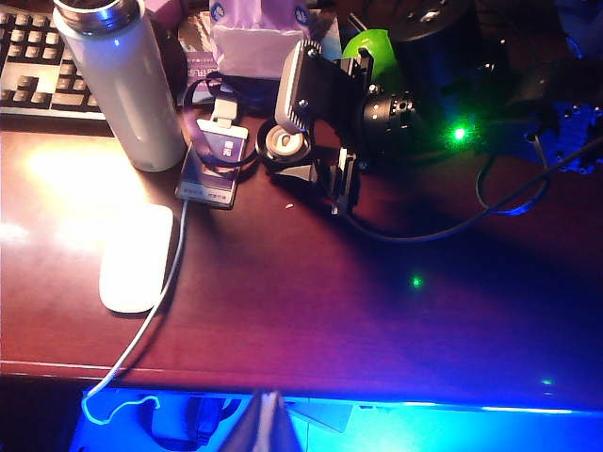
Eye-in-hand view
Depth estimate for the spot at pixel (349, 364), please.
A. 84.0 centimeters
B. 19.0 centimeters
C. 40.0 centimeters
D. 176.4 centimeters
C
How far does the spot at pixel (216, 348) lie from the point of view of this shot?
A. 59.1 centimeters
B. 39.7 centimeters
B
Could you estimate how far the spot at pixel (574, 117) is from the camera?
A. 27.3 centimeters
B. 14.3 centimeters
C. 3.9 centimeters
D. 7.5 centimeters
A
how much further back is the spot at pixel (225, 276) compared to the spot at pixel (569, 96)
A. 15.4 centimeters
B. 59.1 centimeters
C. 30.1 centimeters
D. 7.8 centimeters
A
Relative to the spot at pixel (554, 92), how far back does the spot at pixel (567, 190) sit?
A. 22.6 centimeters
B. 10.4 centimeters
A
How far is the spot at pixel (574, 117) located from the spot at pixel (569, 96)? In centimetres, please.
1.4 centimeters
